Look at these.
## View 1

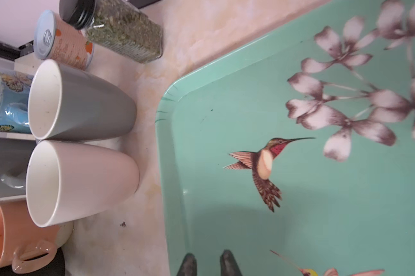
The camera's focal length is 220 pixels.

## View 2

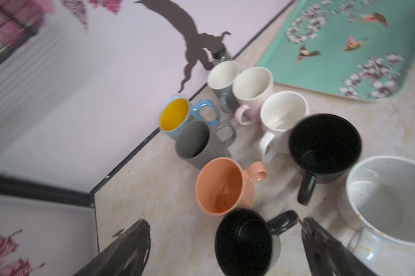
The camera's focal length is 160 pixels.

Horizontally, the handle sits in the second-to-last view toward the left.
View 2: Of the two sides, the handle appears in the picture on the right.
